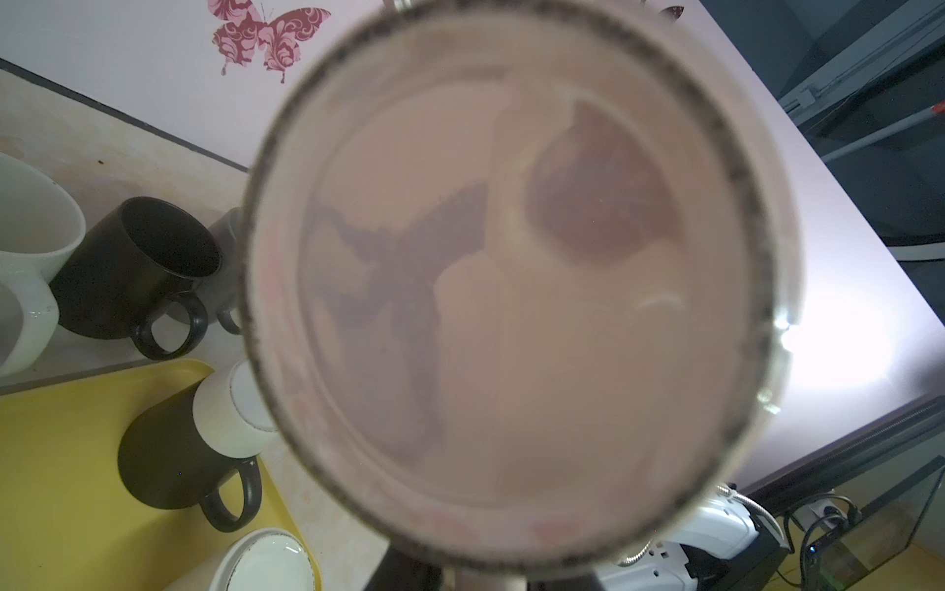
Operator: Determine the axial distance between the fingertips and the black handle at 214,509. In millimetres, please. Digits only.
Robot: 109
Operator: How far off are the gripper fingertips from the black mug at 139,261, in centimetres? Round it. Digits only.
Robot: 32
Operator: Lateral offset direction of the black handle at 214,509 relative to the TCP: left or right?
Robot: left
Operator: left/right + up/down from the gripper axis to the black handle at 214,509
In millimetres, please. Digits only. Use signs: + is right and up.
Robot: (-220, -197)
